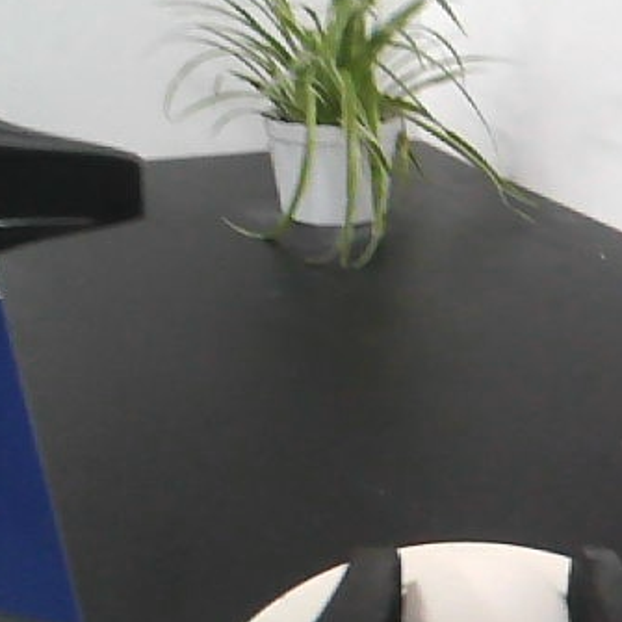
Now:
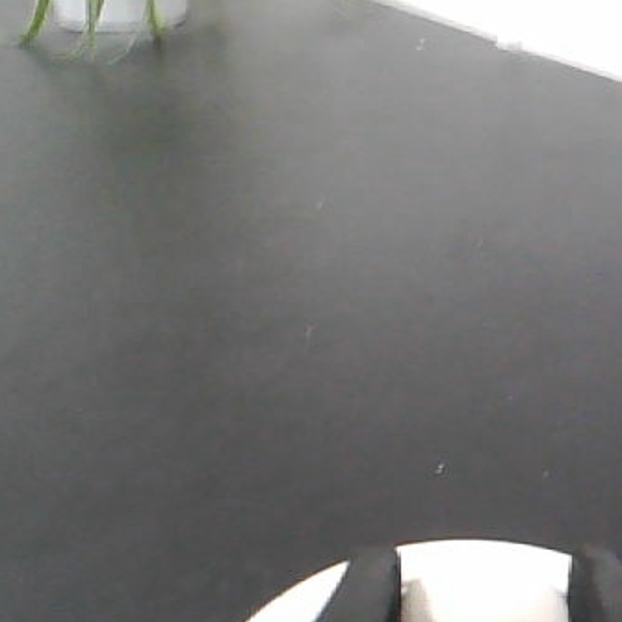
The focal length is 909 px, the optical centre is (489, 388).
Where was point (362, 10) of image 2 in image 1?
[531, 206]
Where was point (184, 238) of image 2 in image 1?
[548, 481]
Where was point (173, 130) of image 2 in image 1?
[464, 357]
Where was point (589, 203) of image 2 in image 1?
out of view
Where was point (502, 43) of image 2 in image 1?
out of view
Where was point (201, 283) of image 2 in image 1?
[590, 529]
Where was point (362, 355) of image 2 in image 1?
out of view
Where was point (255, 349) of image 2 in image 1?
out of view
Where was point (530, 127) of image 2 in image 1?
out of view
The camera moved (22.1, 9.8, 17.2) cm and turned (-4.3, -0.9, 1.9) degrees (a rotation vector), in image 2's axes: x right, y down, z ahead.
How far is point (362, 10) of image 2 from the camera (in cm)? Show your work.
Same point in image 1: (531, 206)
Lens distortion: small
Corrected for the turn = (531, 206) rotated by (4.3, 0.9, -1.9) degrees = (539, 132)
Disparity in x = 539 - 362 = 177 px
Pixels from centre = 539 - 489 = 50 px
Depth = (focal length * move right - pixels from centre * move ahead) / disparity = (909 * 22.1 - 50 * 17.2) / 177 = (20088.9 - 860) / 177 = 19228.9 / 177 = 108.6 cm
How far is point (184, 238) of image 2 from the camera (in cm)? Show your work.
Same point in image 1: (548, 481)
Lens distortion: small
Corrected for the turn = (548, 481) rotated by (4.3, 0.9, -1.9) degrees = (564, 410)
Disparity in x = 564 - 184 = 380 px
Pixels from centre = 564 - 489 = 75 px
Depth = (focal length * move right - pixels from centre * move ahead) / disparity = (909 * 22.1 - 75 * 17.2) / 380 = (20088.9 - 1290) / 380 = 18798.9 / 380 = 49.5 cm
